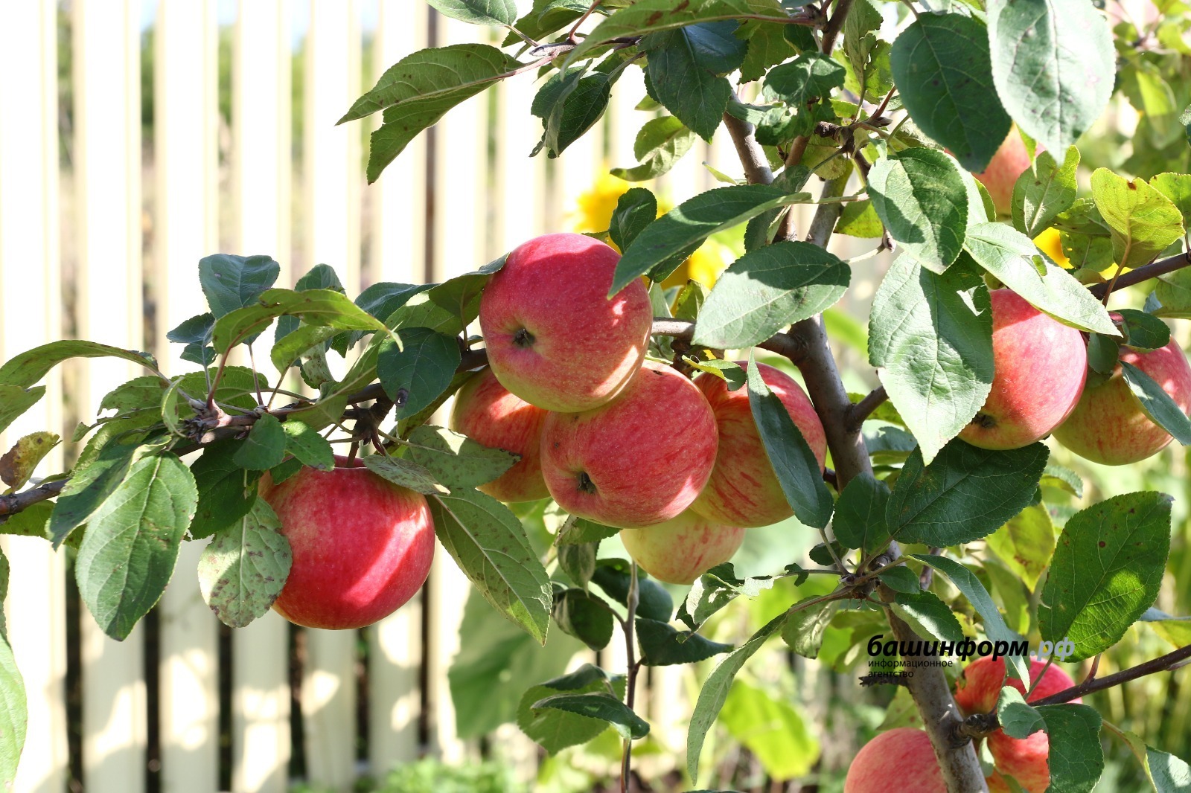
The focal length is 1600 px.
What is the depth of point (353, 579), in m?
0.678
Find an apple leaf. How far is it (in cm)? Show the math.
Pixel: (933, 349)
Opposite edges: (918, 263), (933, 459)
Size in pixels = √((933 − 918)² + (459 − 263)²) = 197 px
Real size ≈ 7.2 cm
Depth = focal length × real size ÷ size in pixels = 1600 × 7.2 ÷ 197 = 58.5 cm
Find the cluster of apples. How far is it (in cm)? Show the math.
Pixel: (618, 412)
Opposite edges: (486, 291), (744, 530)
Size in pixels = √((744 − 486)² + (530 − 291)²) = 352 px
Real size ≈ 15.0 cm
Depth = focal length × real size ÷ size in pixels = 1600 × 15.0 ÷ 352 = 68.2 cm
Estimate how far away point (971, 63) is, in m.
0.560
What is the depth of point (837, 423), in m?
0.720
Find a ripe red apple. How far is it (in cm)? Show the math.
Pixel: (563, 324)
Opposite edges: (535, 238), (592, 408)
Size in pixels = √((592 − 535)² + (408 − 238)²) = 179 px
Real size ≈ 7.3 cm
Depth = focal length × real size ÷ size in pixels = 1600 × 7.3 ÷ 179 = 65.3 cm
